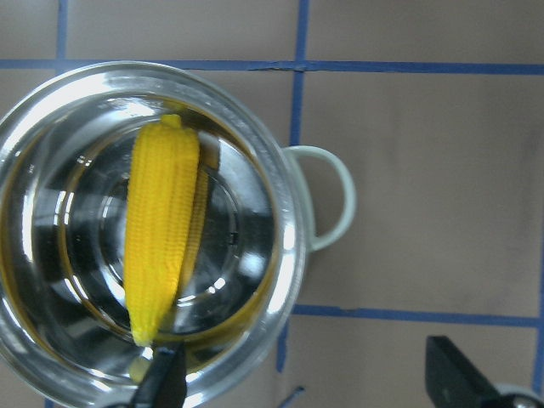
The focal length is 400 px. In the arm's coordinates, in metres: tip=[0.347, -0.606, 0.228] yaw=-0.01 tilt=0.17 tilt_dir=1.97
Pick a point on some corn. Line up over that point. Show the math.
Corn: pixel (165, 153)
Going straight down, the gripper lands at: (304, 275)
Gap right in the picture ≈ -0.101 m
Gap up in the picture ≈ 0.106 m
Picture right, in the arm's axes = (cos(yaw), sin(yaw)) = (cos(-0.01), sin(-0.01)) = (1.000, -0.010)
Picture up, in the arm's axes = (-sin(yaw), cos(yaw)) = (0.010, 1.000)
Move = gap right * picture right + gap up * picture up = -0.101 * (1.000, -0.010) + 0.106 * (0.010, 1.000) = (-0.100, 0.107) m
Goal = tip + move = (0.347, -0.606) + (-0.100, 0.107) = (0.247, -0.499) m
Length of the move = sqrt((-0.100)^2 + 0.107^2) = 0.146 m
Lined up to begin with (within 0.02 m)? 0.146 >= 0.02, so no
